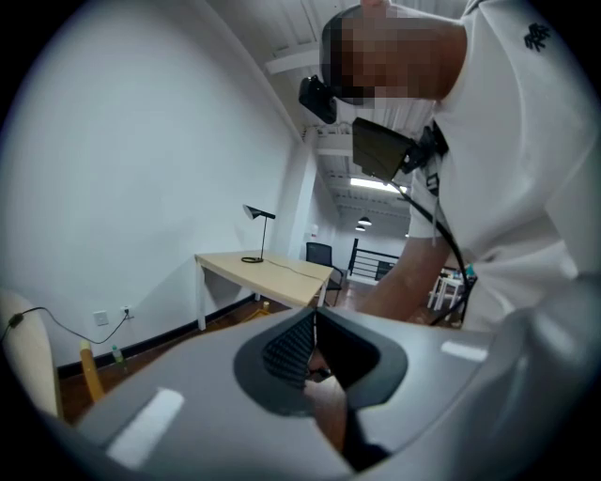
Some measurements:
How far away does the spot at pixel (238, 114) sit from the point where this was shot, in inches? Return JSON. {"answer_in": 37.9}
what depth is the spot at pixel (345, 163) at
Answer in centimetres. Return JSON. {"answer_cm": 303.5}
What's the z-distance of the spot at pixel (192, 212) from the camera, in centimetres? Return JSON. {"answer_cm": 87.8}
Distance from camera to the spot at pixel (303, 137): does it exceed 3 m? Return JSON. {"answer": false}
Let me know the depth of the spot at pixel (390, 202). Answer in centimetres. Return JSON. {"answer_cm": 392.7}
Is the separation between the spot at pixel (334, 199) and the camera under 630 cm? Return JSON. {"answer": true}
